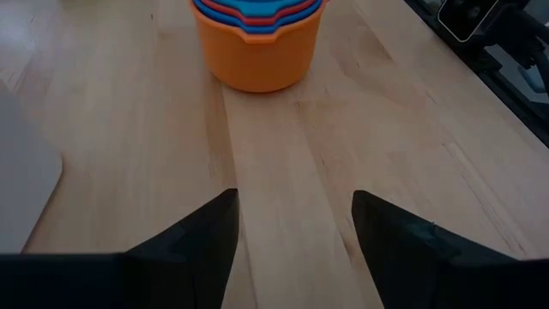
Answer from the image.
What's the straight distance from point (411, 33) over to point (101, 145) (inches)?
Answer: Straight line: 10.2 inches.
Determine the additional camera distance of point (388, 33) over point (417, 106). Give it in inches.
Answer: Point (388, 33) is 2.0 inches farther back.
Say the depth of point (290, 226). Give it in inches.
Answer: Depth: 5.4 inches.
